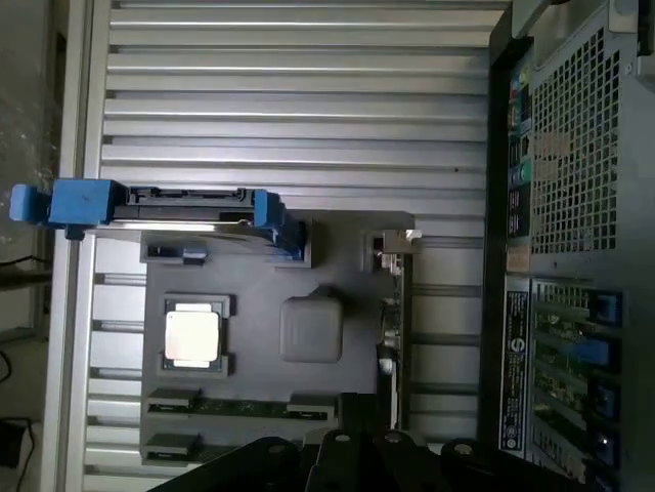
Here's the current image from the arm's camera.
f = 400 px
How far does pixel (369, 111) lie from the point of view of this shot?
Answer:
Depth: 33.0 cm.
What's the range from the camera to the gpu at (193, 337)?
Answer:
The camera is 30.8 cm from the gpu at (193, 337).
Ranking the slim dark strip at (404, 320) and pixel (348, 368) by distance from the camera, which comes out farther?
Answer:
The farther one is pixel (348, 368).
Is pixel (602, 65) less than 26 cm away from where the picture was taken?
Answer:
Yes
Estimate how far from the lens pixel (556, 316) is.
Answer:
Its depth is about 27.2 cm.
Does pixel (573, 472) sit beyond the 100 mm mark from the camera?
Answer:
Yes
